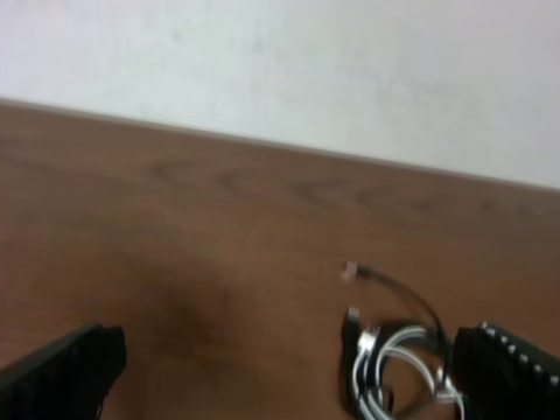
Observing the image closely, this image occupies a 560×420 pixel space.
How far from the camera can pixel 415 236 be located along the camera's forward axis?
53.5 cm

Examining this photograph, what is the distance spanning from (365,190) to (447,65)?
0.21 meters

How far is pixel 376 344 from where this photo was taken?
0.36 metres

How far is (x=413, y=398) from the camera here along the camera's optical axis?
36.6 centimetres

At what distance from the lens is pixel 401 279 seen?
1.546 feet

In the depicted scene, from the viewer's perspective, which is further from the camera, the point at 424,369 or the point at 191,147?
the point at 191,147

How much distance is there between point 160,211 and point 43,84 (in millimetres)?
243

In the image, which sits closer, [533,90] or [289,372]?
[289,372]

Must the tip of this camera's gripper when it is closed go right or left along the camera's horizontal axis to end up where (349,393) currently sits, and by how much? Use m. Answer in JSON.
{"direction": "right", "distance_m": 0.061}

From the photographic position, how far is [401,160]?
2.136ft

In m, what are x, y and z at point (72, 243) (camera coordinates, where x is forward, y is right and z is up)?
(0.388, -0.209, -0.034)

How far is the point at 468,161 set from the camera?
669 mm

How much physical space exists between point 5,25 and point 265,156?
0.35 m

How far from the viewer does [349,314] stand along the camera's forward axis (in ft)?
1.34

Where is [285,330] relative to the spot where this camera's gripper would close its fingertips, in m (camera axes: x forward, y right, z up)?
(0.287, 0.003, -0.088)

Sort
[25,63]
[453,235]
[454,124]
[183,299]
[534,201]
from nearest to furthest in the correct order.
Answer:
[183,299] → [25,63] → [453,235] → [454,124] → [534,201]

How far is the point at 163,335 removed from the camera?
0.35m

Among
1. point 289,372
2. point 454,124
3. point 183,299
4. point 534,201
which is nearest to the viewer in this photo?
point 289,372

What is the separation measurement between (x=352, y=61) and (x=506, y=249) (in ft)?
1.21

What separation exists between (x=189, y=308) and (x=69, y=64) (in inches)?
13.85

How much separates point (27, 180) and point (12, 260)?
0.361 feet

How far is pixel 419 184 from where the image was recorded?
2.064 feet

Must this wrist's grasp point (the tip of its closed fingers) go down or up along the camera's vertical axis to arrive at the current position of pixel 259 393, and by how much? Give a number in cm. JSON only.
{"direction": "down", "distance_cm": 12.8}

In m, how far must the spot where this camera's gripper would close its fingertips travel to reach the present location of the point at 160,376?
0.27

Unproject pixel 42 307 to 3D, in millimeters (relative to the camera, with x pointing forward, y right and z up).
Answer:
(337, -208, -86)

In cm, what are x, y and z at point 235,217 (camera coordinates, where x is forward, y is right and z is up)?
(46.9, -5.5, -0.9)

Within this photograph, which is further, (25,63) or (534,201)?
(534,201)
